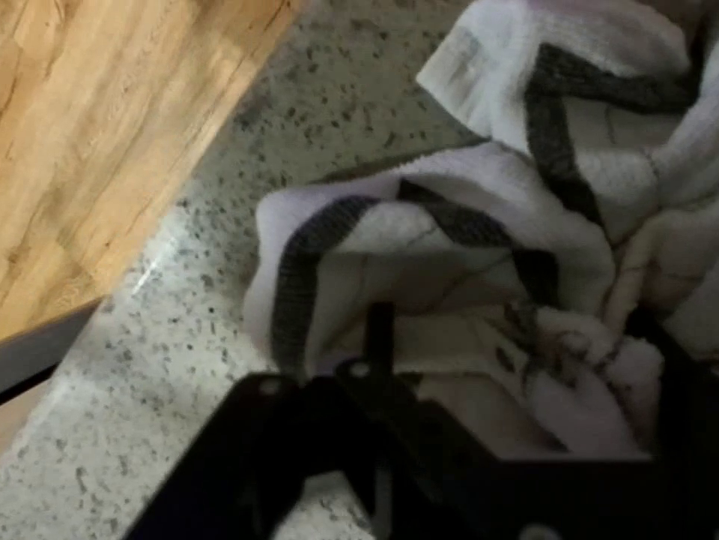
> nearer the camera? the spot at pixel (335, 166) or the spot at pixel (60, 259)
The spot at pixel (335, 166)
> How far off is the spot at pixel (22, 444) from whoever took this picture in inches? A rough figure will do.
11 inches
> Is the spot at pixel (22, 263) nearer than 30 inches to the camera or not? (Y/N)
N
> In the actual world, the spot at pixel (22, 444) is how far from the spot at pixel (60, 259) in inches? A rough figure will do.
51 inches
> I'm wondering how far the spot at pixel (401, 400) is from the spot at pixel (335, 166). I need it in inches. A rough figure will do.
4 inches
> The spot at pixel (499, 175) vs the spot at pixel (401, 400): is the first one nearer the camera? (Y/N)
N
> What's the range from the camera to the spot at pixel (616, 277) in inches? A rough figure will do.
5 inches
